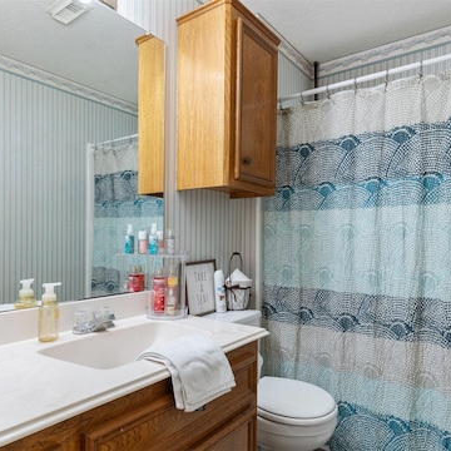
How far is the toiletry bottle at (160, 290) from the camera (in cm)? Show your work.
Opposite edges: (160, 267), (157, 314)
Physical span: about 19.0 cm
Span in the image = sqrt((160 - 157)^2 + (314 - 267)^2) = 47 px
Focal length: about 370 px
Distance = focal length * physical span / span in the image = 370 * 19.0 / 47 = 149.6 cm
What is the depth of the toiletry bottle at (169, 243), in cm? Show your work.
Opposite edges: (170, 229), (170, 254)
Physical span: about 11.2 cm
Span in the image = 254 - 229 = 25 px
Distance = focal length * physical span / span in the image = 370 * 11.2 / 25 = 165.8 cm
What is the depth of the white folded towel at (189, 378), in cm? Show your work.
Opposite edges: (164, 339), (204, 406)
Physical span: about 21.0 cm
Span in the image = sqrt((204 - 164)^2 + (406 - 339)^2) = 78 px
Distance = focal length * physical span / span in the image = 370 * 21.0 / 78 = 99.6 cm
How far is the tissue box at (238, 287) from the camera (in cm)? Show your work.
Opposite edges: (238, 268), (238, 310)
Physical span: about 22.1 cm
Span in the image = 310 - 268 = 42 px
Distance = focal length * physical span / span in the image = 370 * 22.1 / 42 = 194.7 cm
